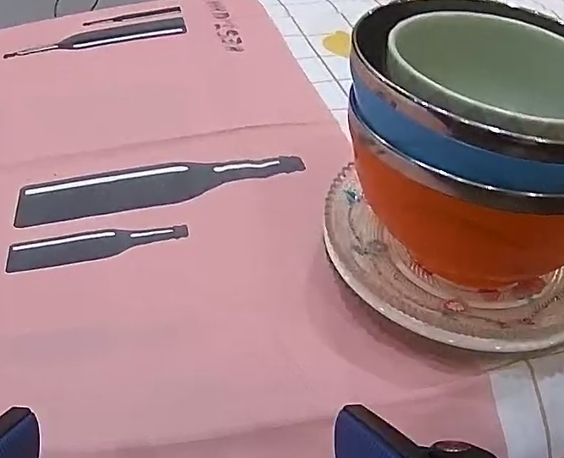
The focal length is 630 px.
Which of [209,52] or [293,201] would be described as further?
[209,52]

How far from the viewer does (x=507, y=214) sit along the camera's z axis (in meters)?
0.209

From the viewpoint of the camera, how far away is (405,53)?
0.782 feet

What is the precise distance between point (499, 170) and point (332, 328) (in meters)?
0.111

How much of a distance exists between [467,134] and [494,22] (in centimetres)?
9.6

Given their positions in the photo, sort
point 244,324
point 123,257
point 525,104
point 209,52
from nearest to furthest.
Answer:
point 525,104
point 244,324
point 123,257
point 209,52

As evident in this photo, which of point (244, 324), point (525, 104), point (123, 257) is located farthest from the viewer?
point (123, 257)

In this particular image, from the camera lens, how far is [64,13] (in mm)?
1477

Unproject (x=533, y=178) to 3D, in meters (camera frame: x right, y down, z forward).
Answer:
(0.084, -0.017, 0.199)

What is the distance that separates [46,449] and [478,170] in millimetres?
191

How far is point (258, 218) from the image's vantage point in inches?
13.42

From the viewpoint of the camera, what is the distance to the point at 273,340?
0.272 m

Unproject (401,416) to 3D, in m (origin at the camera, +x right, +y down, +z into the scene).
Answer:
(0.048, 0.073, 0.238)

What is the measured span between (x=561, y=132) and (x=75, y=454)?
0.212 metres

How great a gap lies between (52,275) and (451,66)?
216 mm

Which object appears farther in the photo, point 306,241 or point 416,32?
point 306,241

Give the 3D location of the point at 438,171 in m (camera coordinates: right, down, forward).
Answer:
(0.054, -0.020, 0.212)

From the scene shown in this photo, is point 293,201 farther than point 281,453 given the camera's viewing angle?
Yes

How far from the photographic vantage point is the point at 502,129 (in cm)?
20.0

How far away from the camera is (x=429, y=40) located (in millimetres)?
252

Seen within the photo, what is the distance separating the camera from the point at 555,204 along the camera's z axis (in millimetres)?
204

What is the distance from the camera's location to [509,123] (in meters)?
0.198

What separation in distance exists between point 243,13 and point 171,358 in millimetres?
425
